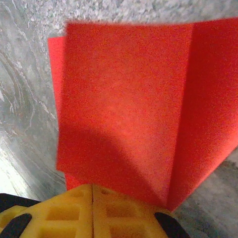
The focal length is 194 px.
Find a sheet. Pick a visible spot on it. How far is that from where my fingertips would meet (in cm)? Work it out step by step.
Where the fingertips would meet: at (93, 192), depth ≈ 9.3 cm
Sheet: at (125, 98), depth ≈ 6.0 cm
Forward = object depth − fingertip depth = 6.0 − 9.3 = -3.3 cm
Right of the fingertips ≈ 1.0 cm
Down from the fingertips ≈ -4.2 cm
Straight-line distance = √(forward² + right² + down²) = √((-3.3)² + 1.0² + (-4.2)²) = 5.4 cm
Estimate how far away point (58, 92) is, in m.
0.094
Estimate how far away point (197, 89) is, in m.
0.047
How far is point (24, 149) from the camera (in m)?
0.154
